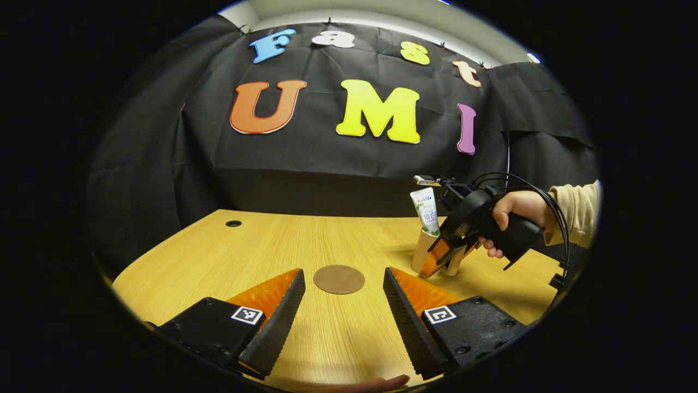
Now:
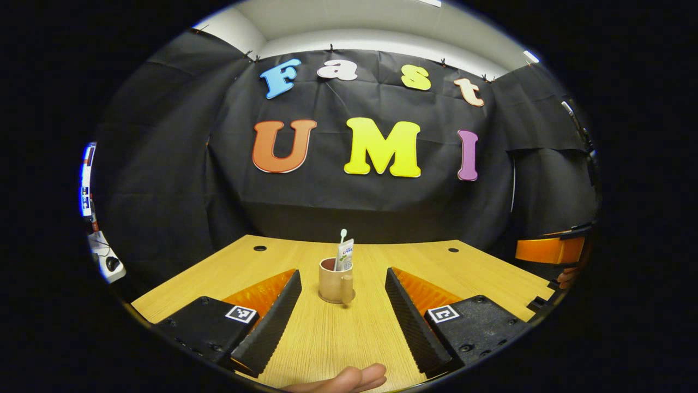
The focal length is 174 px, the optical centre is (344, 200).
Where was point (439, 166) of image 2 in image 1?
[438, 135]
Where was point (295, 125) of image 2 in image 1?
[282, 85]
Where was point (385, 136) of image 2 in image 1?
[383, 99]
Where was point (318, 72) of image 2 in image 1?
[313, 39]
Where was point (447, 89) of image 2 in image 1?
[446, 68]
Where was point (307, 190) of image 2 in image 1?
[291, 153]
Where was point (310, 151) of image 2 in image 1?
[297, 110]
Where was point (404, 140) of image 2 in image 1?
[403, 105]
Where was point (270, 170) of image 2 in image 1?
[249, 131]
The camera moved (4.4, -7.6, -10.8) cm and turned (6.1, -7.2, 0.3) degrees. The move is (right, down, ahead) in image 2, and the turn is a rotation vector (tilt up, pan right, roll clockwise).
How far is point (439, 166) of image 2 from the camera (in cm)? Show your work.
In image 1: (438, 135)
Lens distortion: too large to triangulate
Depth ≈ 72.4 cm
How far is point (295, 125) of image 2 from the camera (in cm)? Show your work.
In image 1: (282, 85)
Lens distortion: too large to triangulate
Depth ≈ 69.4 cm
